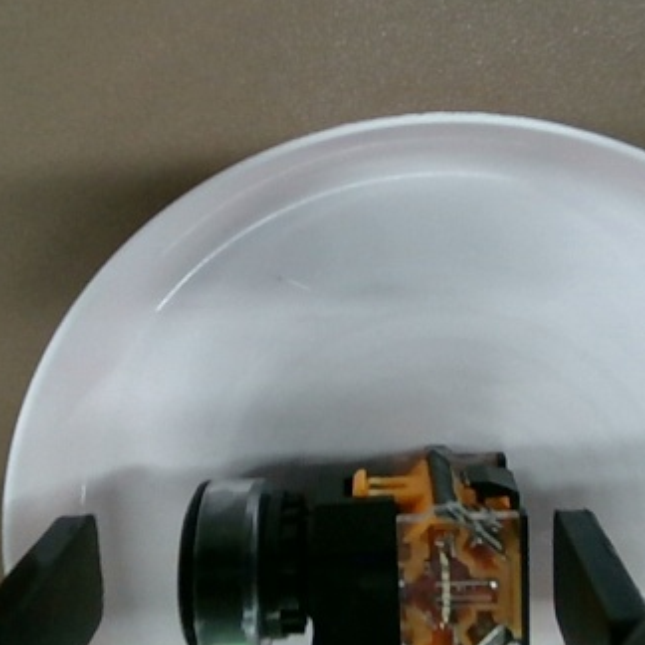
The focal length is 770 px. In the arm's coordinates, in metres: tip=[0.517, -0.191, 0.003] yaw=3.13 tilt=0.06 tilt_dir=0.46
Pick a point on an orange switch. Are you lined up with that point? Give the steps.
Orange switch: at (357, 578)
Spot straight below the gripper: (325, 526)
Error right in the picture ≈ 0.008 m
Error up in the picture ≈ -0.002 m
Picture right, in the arm's axes = (cos(yaw), sin(yaw)) = (cos(3.13), sin(3.13)) = (-1.000, 0.012)
Picture up, in the arm's axes = (-sin(yaw), cos(yaw)) = (-0.012, -1.000)
Move = error right × picture right + error up × picture up = 0.008 × (-1.000, 0.012) + (-0.002) × (-0.012, -1.000) = (-0.008, 0.002) m
Target = tip + move = (0.517, -0.191) + (-0.008, 0.002) = (0.509, -0.189) m
Length of the move = √((-0.008)² + 0.002²) = 0.008 m
Lined up (within 0.02 m)? 0.008 < 0.02, so yes
